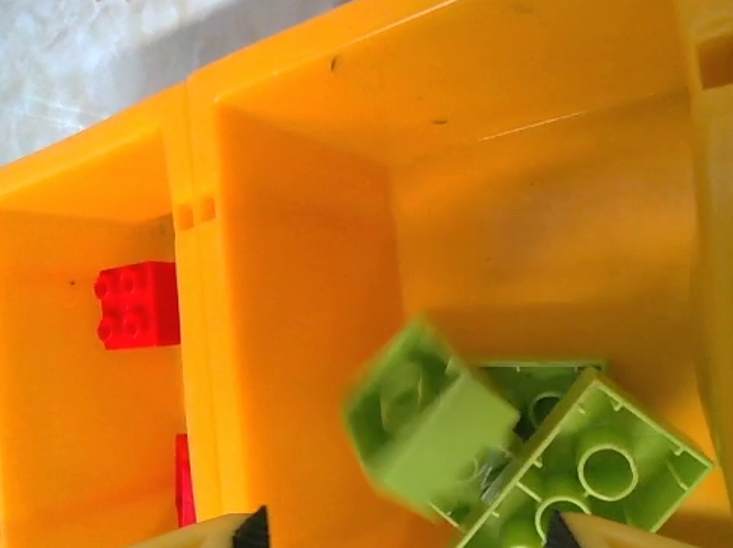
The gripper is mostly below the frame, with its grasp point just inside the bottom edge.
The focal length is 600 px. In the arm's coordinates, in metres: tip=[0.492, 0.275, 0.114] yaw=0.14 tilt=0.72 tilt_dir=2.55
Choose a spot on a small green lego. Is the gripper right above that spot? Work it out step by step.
Small green lego: pixel (602, 459)
Going straight down, the gripper lands at: (538, 465)
Offset right in the image ≈ 0.014 m
Offset up in the image ≈ 0.002 m
Image right, in the arm's axes = (cos(yaw), sin(yaw)) = (cos(0.14), sin(0.14)) = (0.990, 0.140)
Image up, in the arm's axes = (-sin(yaw), cos(yaw)) = (-0.140, 0.990)
Move = offset right × image right + offset up × image up = 0.014 × (0.990, 0.140) + 0.002 × (-0.140, 0.990) = (0.014, 0.004) m
Target = tip + move = (0.492, 0.275) + (0.014, 0.004) = (0.506, 0.279) m
Distance to move = √(0.014² + 0.004²) = 0.015 m
Lined up (within 0.02 m)? 0.015 < 0.02, so yes
